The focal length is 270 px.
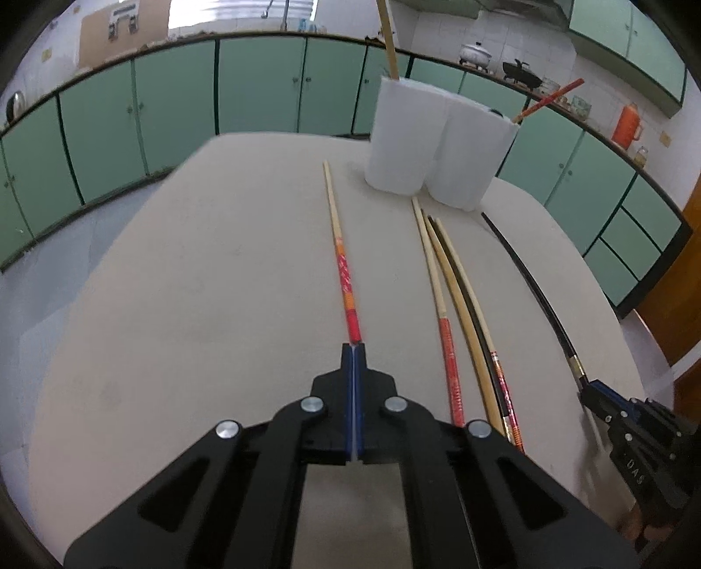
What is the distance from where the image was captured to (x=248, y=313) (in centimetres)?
16.0

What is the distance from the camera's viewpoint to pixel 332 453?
65 mm

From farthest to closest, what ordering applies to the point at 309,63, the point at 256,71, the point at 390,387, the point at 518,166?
the point at 518,166, the point at 309,63, the point at 256,71, the point at 390,387

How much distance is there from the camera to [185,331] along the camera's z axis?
14.2 cm

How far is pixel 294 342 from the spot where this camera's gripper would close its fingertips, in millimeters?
40

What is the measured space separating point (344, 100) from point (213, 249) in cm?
175.0

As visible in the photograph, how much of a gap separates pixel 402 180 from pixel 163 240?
24.5 cm

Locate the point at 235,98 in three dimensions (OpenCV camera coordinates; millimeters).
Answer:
(-619, -1002, 1067)

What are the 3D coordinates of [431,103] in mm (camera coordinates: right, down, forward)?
(73, -169, 197)

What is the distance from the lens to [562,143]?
3.172 feet

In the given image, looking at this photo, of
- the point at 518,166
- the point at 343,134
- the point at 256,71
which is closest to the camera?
the point at 256,71

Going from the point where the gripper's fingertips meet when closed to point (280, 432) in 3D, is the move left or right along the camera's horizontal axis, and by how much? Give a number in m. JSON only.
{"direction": "left", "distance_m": 0.020}

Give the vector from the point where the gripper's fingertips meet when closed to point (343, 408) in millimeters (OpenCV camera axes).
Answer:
(-3, 5, -49)

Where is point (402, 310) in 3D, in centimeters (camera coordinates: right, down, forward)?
(3.4, 1.6, 18.0)

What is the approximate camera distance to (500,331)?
0.181 meters

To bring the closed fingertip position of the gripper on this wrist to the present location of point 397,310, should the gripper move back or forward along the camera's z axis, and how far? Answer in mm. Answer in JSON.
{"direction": "forward", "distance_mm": 49}

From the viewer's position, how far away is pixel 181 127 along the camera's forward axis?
100.0cm

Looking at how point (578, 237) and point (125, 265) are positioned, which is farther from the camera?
point (578, 237)

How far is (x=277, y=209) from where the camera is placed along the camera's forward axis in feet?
0.769

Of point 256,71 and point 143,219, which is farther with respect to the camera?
point 256,71

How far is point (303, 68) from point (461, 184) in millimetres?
1466

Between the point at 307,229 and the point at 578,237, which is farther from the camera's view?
the point at 578,237

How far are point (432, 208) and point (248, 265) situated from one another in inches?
7.90

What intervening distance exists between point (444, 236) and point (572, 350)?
0.167 m

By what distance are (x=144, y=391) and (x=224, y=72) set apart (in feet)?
4.911

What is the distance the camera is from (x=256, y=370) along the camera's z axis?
13.6 cm

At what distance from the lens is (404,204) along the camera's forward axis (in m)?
0.274
